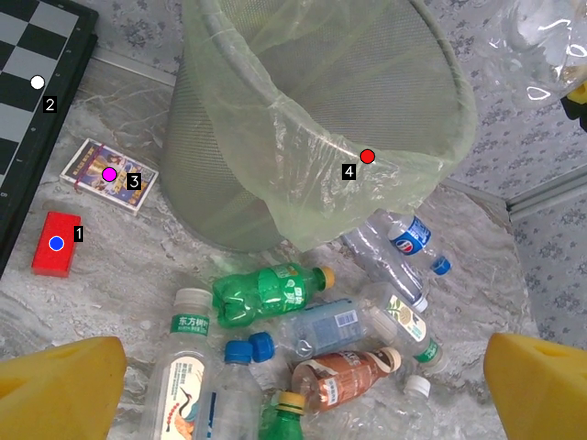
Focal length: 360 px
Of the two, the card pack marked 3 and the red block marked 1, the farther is the card pack.
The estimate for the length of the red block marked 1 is 64 millimeters.
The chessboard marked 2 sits 393 millimeters from the camera.
